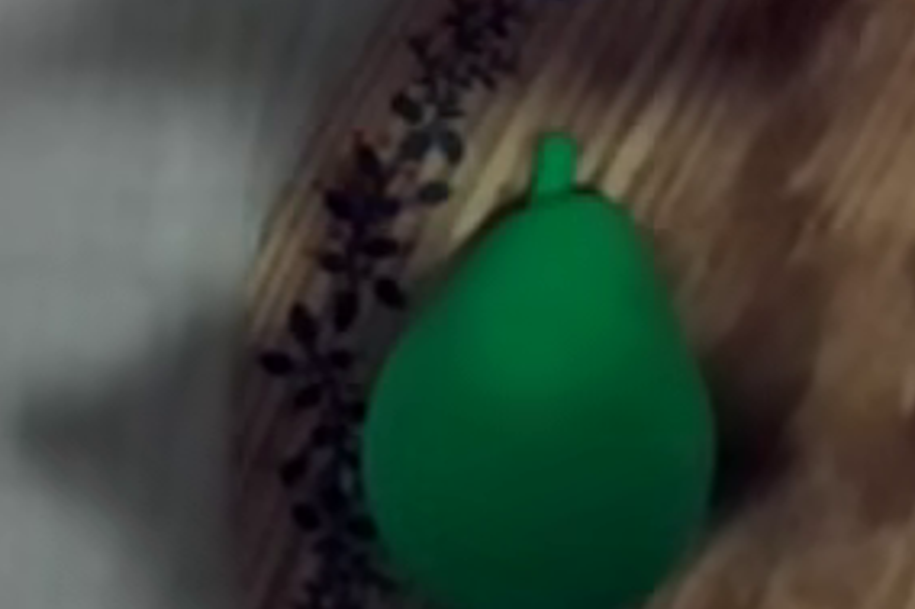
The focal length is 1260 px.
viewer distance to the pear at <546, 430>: 20.7cm.
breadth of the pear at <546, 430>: 6.2cm.
